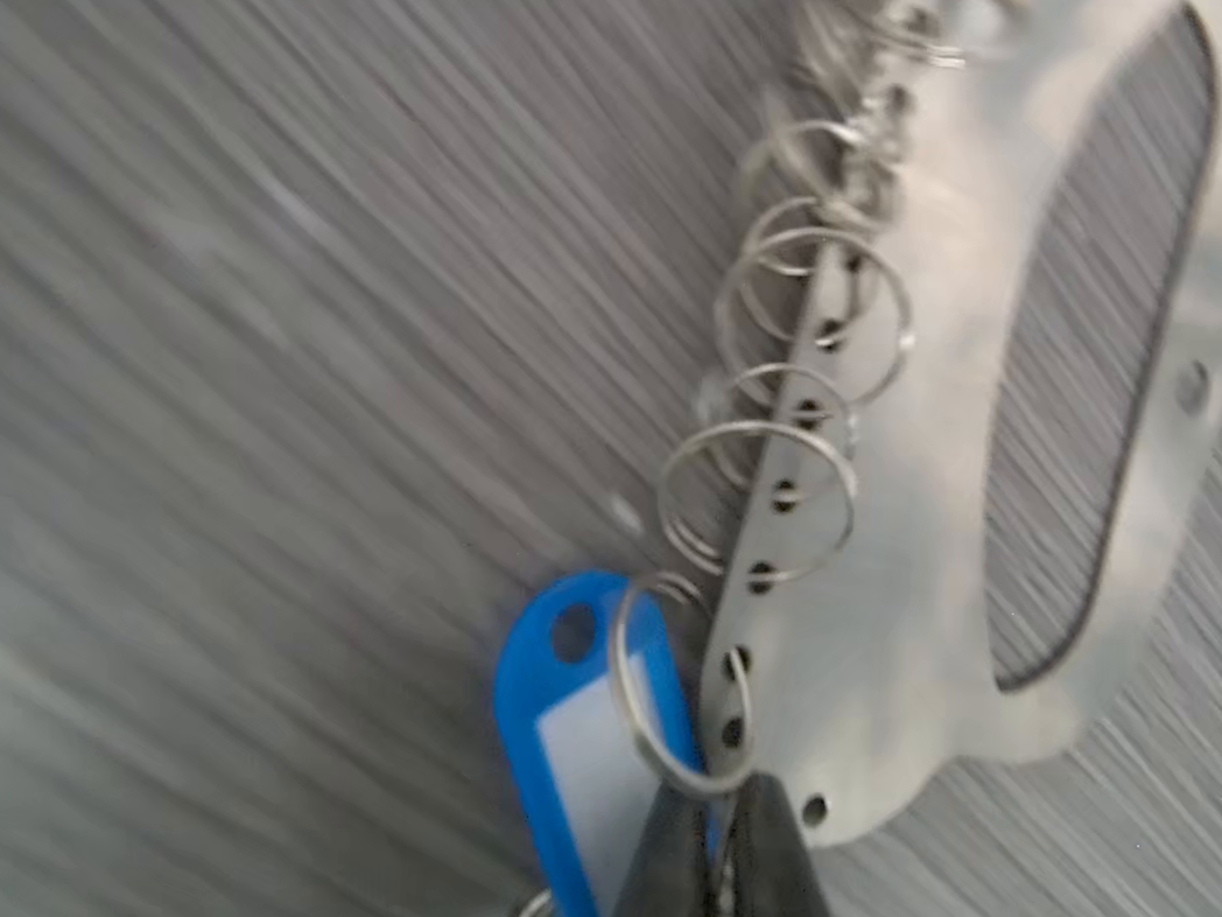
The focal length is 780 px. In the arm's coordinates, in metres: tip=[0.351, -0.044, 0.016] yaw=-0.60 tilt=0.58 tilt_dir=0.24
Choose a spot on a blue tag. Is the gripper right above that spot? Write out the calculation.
Blue tag: at (577, 740)
Going straight down, the gripper lands at: (682, 796)
Error right in the image ≈ -0.015 m
Error up in the image ≈ 0.014 m
Image right, in the arm's axes = (cos(yaw), sin(yaw)) = (cos(-0.60), sin(-0.60)) = (0.825, -0.565)
Image up, in the arm's axes = (-sin(yaw), cos(yaw)) = (0.565, 0.825)
Move = error right * image right + error up * image up = -0.015 * (0.825, -0.565) + 0.014 * (0.565, 0.825) = (-0.004, 0.020) m
New position = tip + move = (0.351, -0.044) + (-0.004, 0.020) = (0.347, -0.024) m
Distance to move = sqrt((-0.004)^2 + 0.020^2) = 0.02040 m
Lined up (within 0.02 m)? 0.02040 >= 0.02, so no
